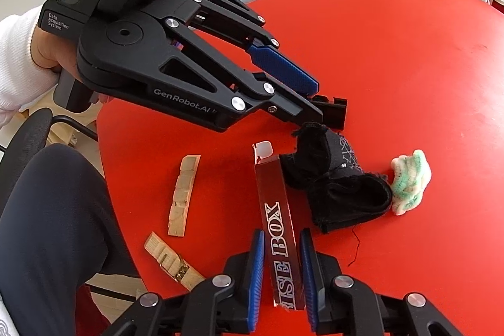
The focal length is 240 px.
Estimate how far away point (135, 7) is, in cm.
7.0
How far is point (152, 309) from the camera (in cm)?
6.1
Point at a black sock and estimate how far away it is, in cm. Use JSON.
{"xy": [338, 182], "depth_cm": 10.8}
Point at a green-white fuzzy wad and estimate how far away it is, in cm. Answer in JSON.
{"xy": [412, 178], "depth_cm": 11.7}
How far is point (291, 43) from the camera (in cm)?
21.0
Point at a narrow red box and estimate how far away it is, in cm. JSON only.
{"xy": [280, 236], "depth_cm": 11.4}
